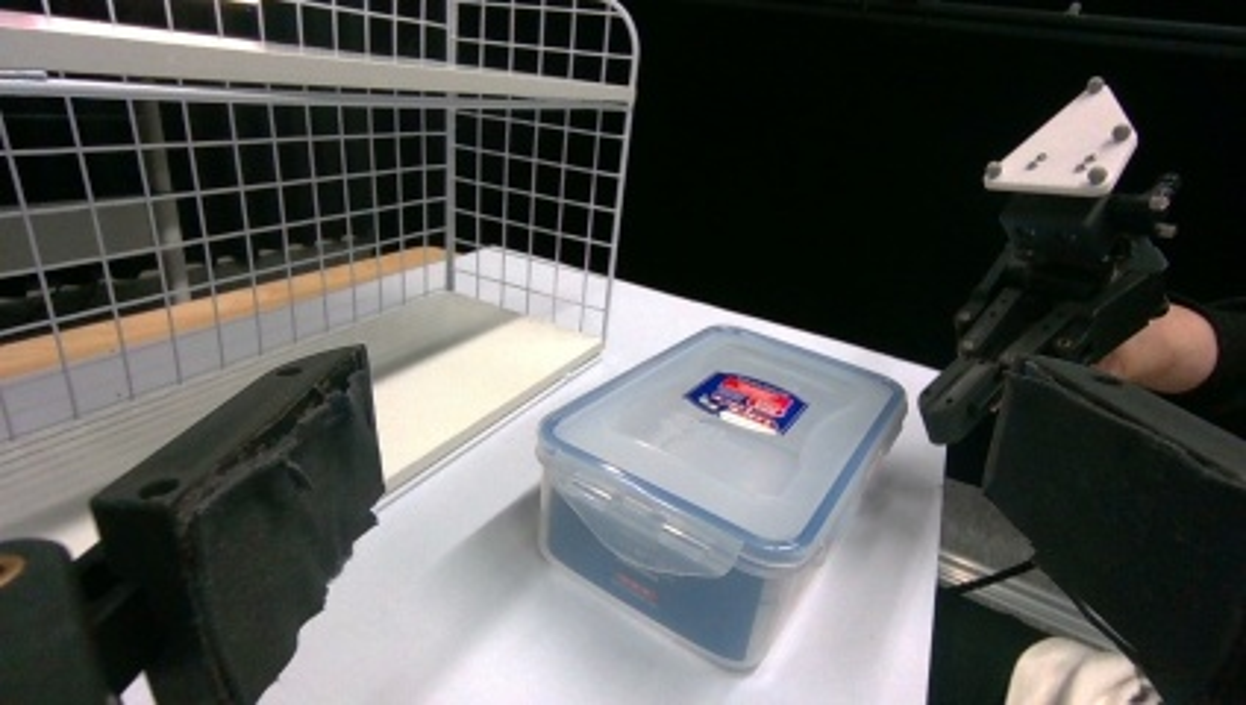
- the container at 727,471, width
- I'd estimate 123 millimetres.
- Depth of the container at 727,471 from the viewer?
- 257 millimetres or so.
